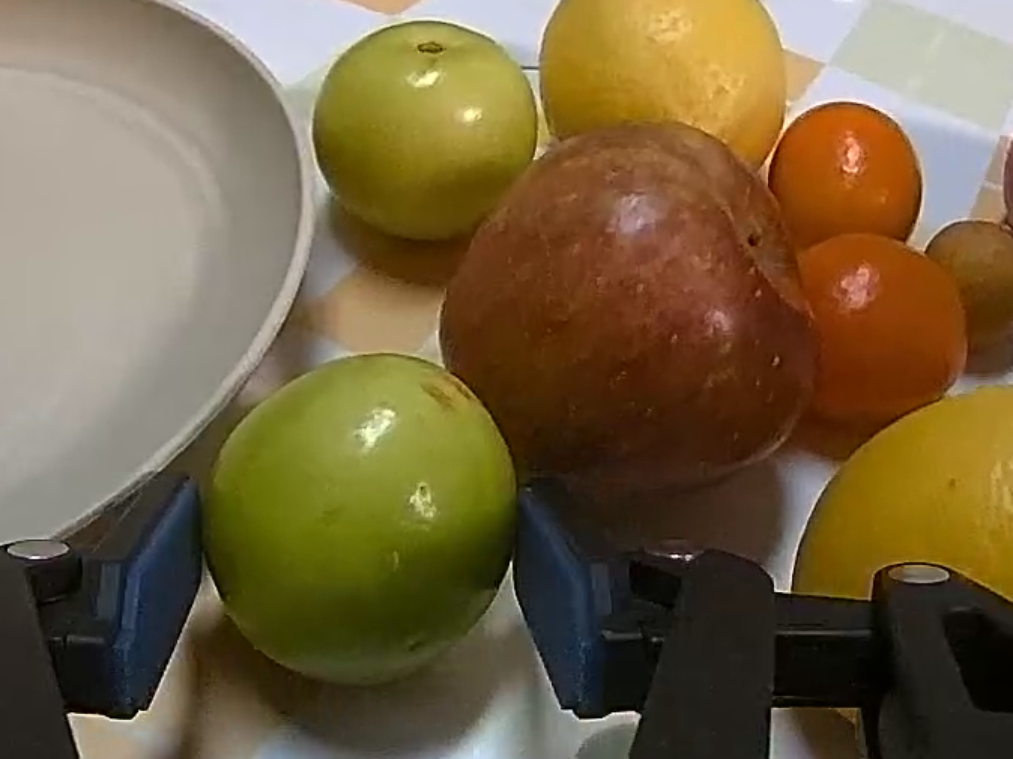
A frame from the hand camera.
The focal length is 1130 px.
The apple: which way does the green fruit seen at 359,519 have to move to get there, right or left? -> right
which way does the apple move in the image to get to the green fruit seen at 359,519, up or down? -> down
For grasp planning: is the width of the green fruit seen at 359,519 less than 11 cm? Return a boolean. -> true
